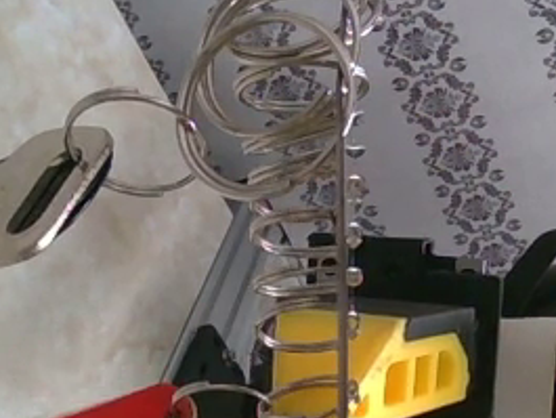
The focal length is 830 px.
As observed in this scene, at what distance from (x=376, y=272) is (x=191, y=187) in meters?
0.48

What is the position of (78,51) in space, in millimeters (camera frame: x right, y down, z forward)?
(-146, -115, 635)

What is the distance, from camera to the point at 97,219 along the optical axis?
0.60 meters

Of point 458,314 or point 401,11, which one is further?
point 401,11

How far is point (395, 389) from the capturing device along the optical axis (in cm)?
20.3

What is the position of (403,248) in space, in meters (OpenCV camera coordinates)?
(0.040, 0.013, 0.257)

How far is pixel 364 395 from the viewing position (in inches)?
7.48

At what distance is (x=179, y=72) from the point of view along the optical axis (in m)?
0.81

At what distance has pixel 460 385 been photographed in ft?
0.73

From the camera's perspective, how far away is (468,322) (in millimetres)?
226

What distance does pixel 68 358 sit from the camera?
1.720 ft

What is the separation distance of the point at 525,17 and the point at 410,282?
0.53 meters

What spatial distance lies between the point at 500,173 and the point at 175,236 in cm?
32.4

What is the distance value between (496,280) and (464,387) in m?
0.04

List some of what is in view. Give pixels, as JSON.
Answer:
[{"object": "keyring", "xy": [343, 412]}]

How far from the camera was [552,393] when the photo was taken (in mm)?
233
